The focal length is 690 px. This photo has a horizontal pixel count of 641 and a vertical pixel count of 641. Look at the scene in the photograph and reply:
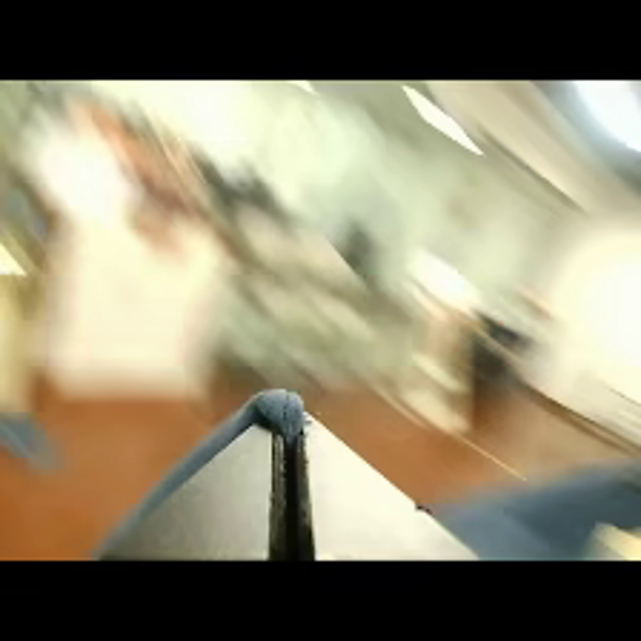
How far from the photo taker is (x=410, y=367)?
261.6cm

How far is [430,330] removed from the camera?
2.588m

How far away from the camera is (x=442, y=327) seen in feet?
8.499
